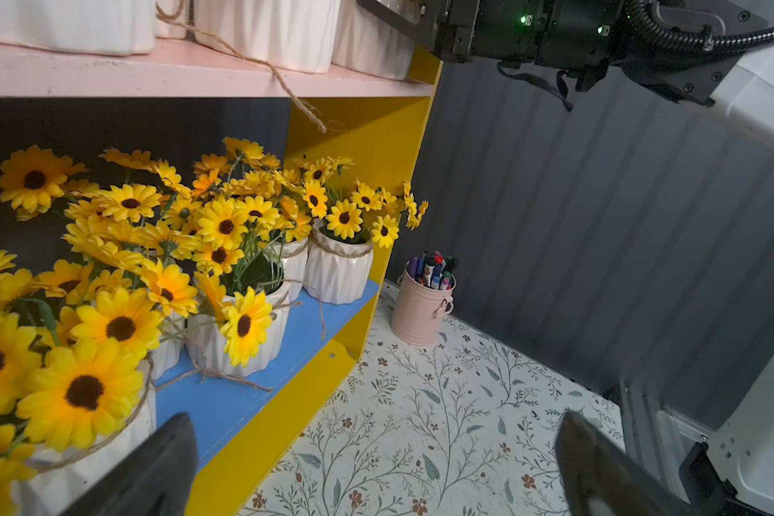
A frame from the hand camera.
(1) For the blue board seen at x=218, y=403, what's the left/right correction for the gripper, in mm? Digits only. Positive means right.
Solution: -135
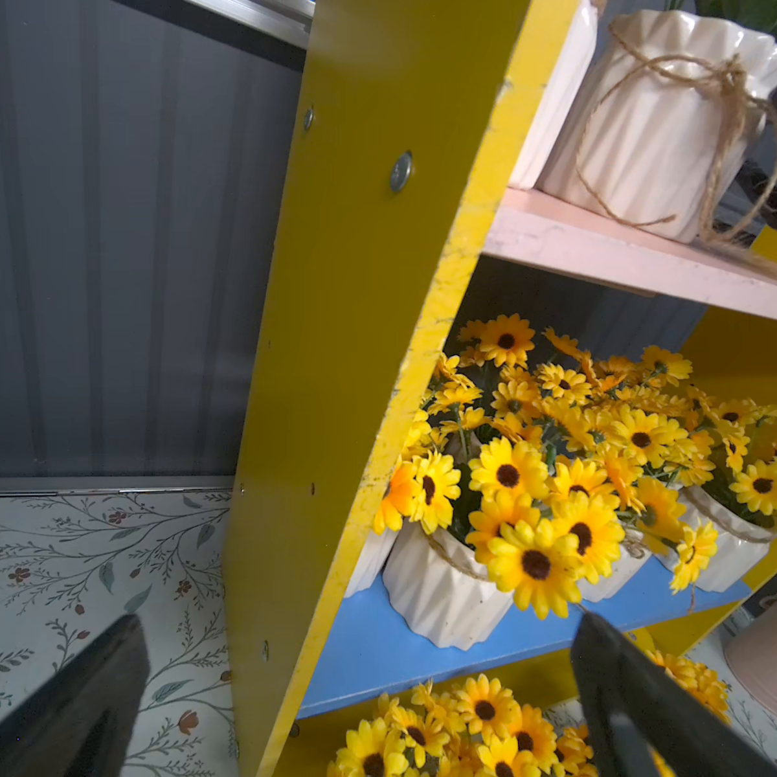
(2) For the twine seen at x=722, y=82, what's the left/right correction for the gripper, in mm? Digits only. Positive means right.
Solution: +147
